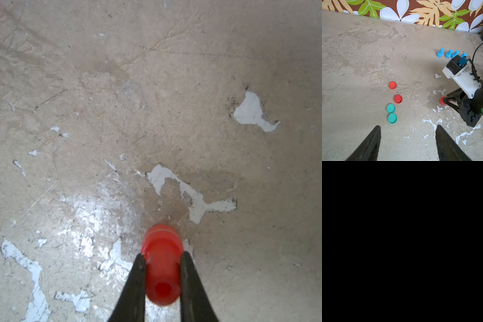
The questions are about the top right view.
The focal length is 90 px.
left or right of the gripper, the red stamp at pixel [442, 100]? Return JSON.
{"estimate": "right"}

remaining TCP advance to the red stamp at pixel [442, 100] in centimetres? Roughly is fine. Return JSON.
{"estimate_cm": 19}

